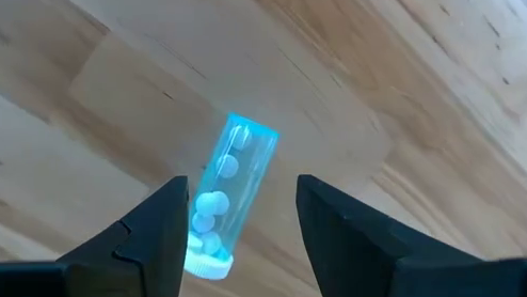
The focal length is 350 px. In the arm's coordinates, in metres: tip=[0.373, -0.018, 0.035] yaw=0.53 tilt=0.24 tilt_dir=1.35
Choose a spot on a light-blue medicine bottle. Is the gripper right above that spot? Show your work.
Light-blue medicine bottle: at (230, 193)
Where the gripper would land: (227, 158)
Gap right in the picture: about 0.002 m
Gap up in the picture: about -0.015 m
Picture right, in the arm's axes = (cos(yaw), sin(yaw)) = (cos(0.53), sin(0.53)) = (0.863, 0.506)
Picture up, in the arm's axes = (-sin(yaw), cos(yaw)) = (-0.506, 0.863)
Move = gap right * picture right + gap up * picture up = 0.002 * (0.863, 0.506) + (-0.015) * (-0.506, 0.863) = (0.009, -0.012) m
Goal = tip + move = (0.373, -0.018) + (0.009, -0.012) = (0.382, -0.030) m
Distance to move = sqrt(0.009^2 + (-0.012)^2) = 0.015 m
Lined up (within 0.02 m)? 0.015 < 0.02, so yes
